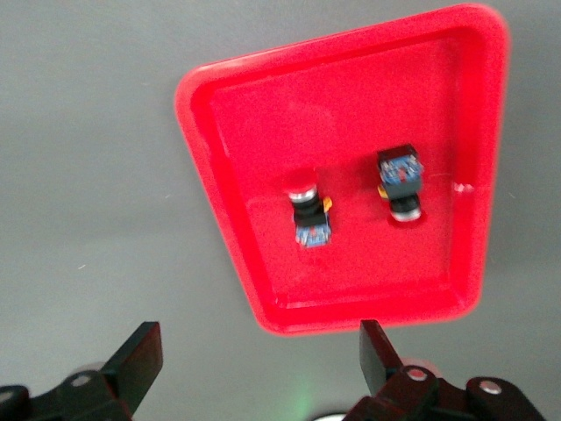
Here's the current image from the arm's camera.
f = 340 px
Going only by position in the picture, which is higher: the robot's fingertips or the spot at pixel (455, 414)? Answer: the robot's fingertips
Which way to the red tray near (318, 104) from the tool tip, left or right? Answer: right
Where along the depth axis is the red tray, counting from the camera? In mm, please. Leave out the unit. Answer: 309
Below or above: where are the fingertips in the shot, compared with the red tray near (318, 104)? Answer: below
